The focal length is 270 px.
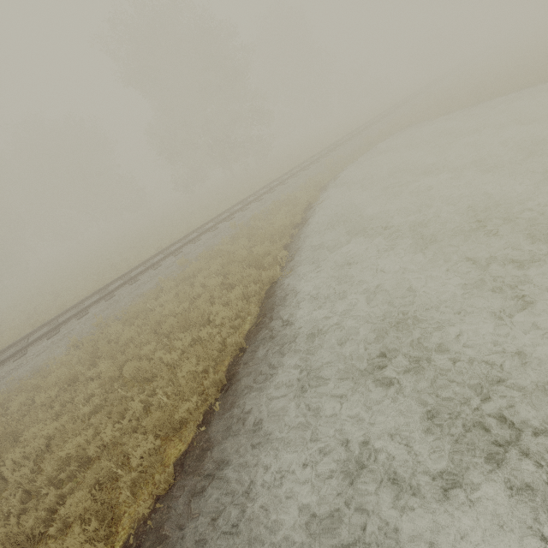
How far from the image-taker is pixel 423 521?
327cm

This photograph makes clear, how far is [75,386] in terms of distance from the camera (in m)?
7.85

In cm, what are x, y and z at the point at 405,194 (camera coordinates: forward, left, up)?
(1146, -550, 331)

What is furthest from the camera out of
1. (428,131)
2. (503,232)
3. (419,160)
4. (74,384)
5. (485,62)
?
(485,62)

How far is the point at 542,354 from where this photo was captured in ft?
14.3

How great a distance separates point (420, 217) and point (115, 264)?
19122 mm

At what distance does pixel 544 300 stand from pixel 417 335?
232 centimetres

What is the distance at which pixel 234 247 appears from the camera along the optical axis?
11.9 metres

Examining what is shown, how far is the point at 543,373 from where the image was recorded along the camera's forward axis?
4.12 m

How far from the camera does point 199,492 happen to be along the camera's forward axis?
4.36 metres

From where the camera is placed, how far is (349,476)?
3.88 metres

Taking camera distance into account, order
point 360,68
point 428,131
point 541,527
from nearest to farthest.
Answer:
point 541,527, point 428,131, point 360,68

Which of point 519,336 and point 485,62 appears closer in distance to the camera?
point 519,336

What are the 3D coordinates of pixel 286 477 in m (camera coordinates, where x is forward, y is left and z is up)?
(4.16, -0.19, -3.08)

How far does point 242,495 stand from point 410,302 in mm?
4985

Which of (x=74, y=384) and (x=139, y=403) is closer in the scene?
(x=139, y=403)

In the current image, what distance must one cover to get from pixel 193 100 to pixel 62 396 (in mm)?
32640

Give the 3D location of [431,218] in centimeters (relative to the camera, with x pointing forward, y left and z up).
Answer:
(912, -523, 184)

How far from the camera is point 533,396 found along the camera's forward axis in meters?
3.92

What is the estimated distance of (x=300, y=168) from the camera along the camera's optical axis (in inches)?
763

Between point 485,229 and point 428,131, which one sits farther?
point 428,131

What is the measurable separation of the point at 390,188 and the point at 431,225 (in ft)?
15.1
